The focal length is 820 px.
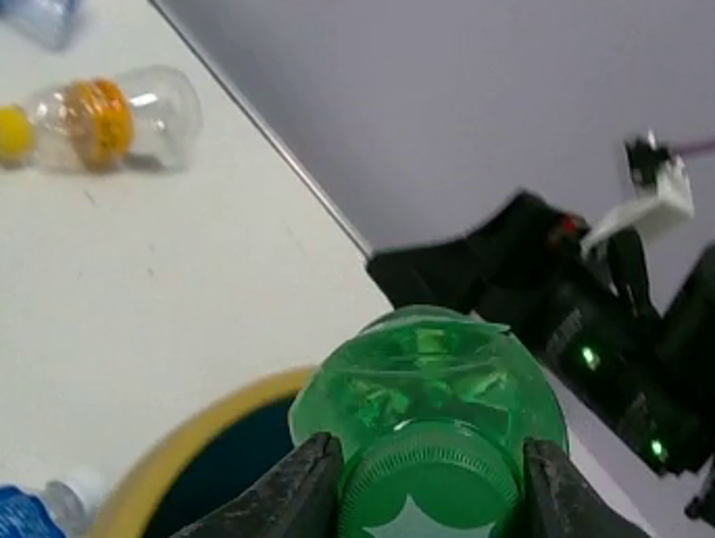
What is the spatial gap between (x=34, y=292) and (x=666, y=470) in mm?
427

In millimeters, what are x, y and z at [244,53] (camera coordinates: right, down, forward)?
(-104, -203, 825)

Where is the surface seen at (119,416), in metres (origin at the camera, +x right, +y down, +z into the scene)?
(-0.160, 0.101, 0.573)

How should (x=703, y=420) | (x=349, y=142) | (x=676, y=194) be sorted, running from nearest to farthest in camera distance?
(x=703, y=420), (x=676, y=194), (x=349, y=142)

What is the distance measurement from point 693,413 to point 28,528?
0.354 m

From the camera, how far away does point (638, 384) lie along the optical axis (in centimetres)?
39.7

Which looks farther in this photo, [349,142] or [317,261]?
[349,142]

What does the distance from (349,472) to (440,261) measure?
0.324 metres

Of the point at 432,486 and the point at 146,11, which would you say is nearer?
the point at 432,486

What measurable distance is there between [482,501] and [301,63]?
71.6 cm

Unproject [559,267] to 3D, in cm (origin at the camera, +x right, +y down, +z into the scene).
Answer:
(10.5, -0.1, 42.0)

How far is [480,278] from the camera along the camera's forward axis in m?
0.427

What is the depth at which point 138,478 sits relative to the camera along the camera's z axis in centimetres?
27.2

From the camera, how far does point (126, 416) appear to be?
1.890 ft

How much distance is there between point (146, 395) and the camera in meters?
0.592

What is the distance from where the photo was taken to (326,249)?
0.759 metres

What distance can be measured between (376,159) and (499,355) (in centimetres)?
65.3

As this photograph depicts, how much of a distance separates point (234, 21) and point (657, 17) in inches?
15.57

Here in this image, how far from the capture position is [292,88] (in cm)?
81.3

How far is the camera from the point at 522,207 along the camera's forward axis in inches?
16.04

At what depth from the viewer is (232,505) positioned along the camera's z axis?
10.7 centimetres

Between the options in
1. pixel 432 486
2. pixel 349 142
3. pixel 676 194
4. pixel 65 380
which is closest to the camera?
pixel 432 486
